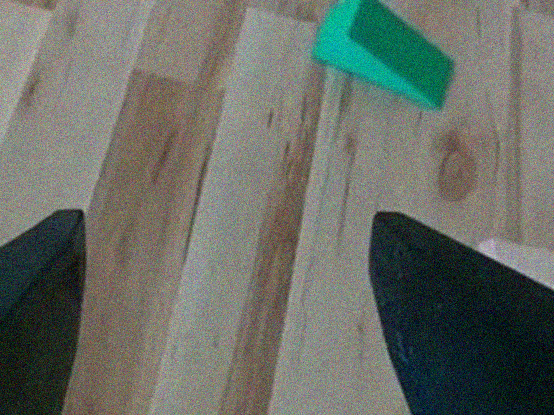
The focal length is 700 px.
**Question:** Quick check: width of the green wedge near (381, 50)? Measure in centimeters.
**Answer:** Probably around 3.4 cm.

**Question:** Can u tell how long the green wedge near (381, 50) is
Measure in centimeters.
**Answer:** Roughly 6.7 cm at its longest.

